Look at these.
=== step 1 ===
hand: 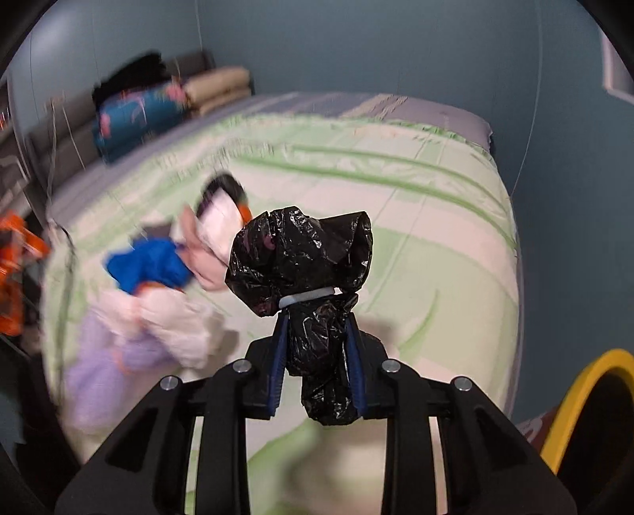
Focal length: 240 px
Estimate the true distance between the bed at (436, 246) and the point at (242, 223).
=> 21.0 centimeters or so.
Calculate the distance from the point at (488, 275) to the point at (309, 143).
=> Roughly 44.8 centimeters in a straight line.
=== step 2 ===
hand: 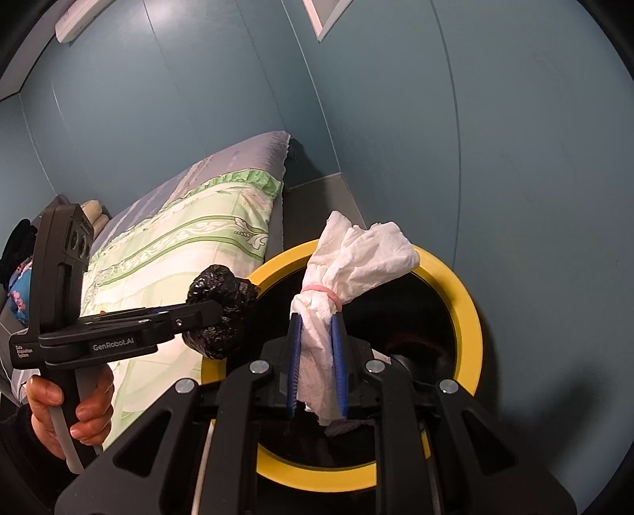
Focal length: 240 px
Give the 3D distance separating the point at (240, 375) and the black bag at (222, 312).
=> roughly 10.8 centimeters
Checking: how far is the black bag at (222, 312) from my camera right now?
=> That's 17.1 centimeters.
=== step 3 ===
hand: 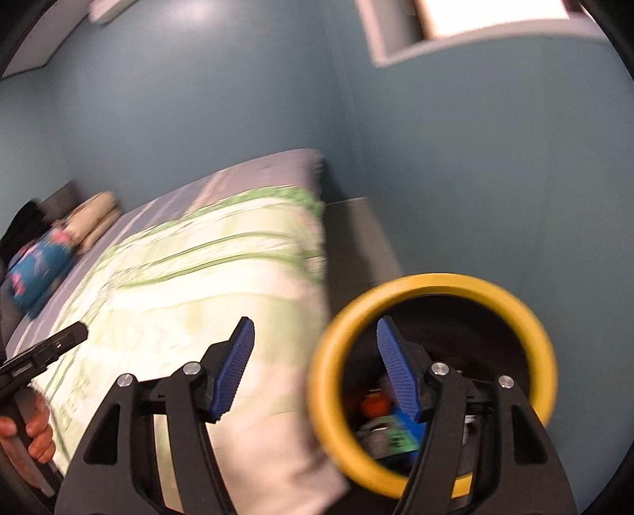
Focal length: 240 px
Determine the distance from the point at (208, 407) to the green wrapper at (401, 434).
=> I'd say 27.3 centimeters.
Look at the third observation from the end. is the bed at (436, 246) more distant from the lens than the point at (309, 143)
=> No
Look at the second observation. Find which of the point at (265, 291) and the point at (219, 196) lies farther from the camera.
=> The point at (219, 196), it's more distant.
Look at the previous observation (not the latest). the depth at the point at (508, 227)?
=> Roughly 14.7 centimeters.
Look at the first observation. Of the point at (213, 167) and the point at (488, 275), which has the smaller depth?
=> Pretty sure it's the point at (488, 275).
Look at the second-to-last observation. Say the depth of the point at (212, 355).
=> Around 16.7 centimeters.
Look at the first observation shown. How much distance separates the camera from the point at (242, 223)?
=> Close to 26.0 centimeters.
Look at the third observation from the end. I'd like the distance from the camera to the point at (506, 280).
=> I'd say 21.3 centimeters.
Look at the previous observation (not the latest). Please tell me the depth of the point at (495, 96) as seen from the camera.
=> That's 10.1 centimeters.
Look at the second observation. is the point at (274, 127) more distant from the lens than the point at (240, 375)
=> Yes
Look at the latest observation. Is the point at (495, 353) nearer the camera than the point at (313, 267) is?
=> Yes
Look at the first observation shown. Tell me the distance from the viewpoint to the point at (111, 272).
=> The depth is 21.6 centimeters.
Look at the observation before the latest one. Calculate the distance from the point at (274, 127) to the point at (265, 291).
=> My estimate is 146.9 centimeters.
